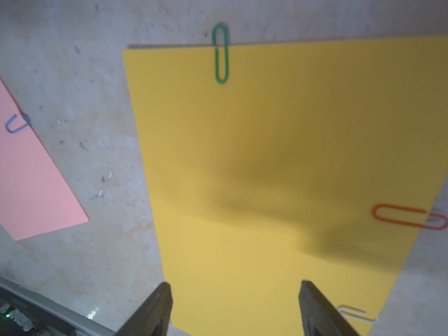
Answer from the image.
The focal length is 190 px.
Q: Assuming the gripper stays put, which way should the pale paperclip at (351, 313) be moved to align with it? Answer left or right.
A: Left
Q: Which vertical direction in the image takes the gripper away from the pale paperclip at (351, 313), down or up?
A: Up
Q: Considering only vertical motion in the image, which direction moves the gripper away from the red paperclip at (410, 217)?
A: Down
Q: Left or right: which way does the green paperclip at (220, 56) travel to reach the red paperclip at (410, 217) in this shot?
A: Right
